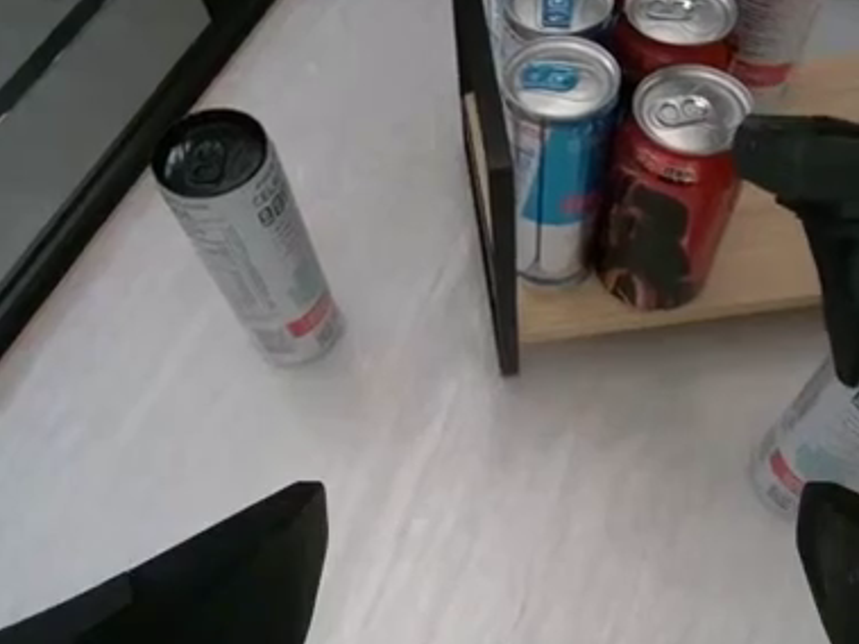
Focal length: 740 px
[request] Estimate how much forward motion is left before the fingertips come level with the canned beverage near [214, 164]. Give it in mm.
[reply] 248 millimetres from the fingertips.
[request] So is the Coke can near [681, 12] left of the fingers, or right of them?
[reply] Right, that's it.
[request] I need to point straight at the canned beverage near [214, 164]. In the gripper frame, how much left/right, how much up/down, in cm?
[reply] Shift 13.6 centimetres left and 3.5 centimetres up.
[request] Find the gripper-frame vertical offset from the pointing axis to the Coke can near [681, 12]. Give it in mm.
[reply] It's 103 millimetres up in the gripper's frame.
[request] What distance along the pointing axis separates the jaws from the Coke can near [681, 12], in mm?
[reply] Roughly 294 millimetres ahead of the tips.
